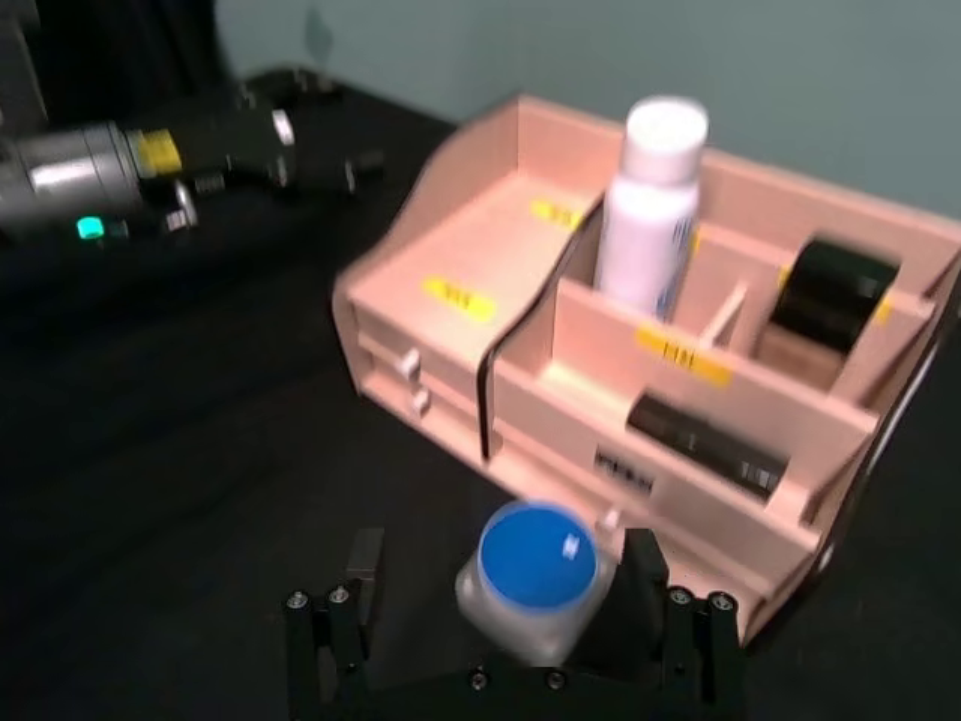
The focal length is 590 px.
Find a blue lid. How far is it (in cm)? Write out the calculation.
Position in the image: (538, 556)
Edge pixels: (479, 557), (595, 557)
Span in pixels = 595 - 479 = 116 px
Actual span ~ 5.1 cm
Depth = focal length * actual span / span in pixels = 590 * 5.1 / 116 = 25.9 cm
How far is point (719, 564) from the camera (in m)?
0.272
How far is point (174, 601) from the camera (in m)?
0.313
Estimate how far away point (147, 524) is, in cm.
34.3
